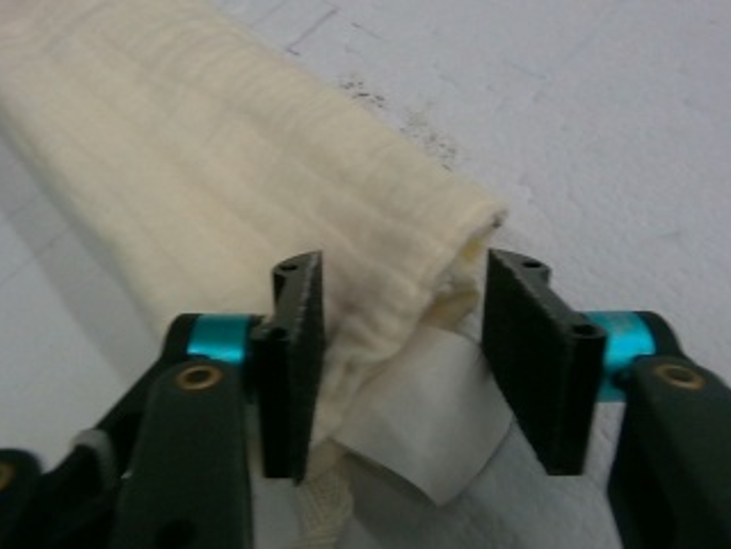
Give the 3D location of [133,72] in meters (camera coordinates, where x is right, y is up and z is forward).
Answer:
(-0.077, 0.067, 0.161)

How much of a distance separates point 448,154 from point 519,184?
0.065 feet

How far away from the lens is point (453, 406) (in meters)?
0.091

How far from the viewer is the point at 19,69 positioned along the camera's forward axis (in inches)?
6.66

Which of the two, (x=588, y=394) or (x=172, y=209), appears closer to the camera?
(x=588, y=394)

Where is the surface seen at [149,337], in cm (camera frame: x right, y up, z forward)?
(-5.0, -1.5, 11.4)

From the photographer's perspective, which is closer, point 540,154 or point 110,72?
point 540,154

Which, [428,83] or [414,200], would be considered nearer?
[414,200]

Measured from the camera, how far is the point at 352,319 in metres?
0.101

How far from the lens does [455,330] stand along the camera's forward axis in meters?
0.105

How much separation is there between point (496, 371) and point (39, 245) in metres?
0.131

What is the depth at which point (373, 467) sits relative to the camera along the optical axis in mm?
88

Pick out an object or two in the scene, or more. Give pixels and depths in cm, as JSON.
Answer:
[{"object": "white tag", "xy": [430, 431], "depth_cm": 8.8}]

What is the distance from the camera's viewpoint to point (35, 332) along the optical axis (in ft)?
0.418

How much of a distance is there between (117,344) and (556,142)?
12.4 cm

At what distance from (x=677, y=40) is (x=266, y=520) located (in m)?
0.164

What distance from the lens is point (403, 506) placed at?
9.5cm

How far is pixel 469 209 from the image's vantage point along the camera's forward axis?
0.109 m
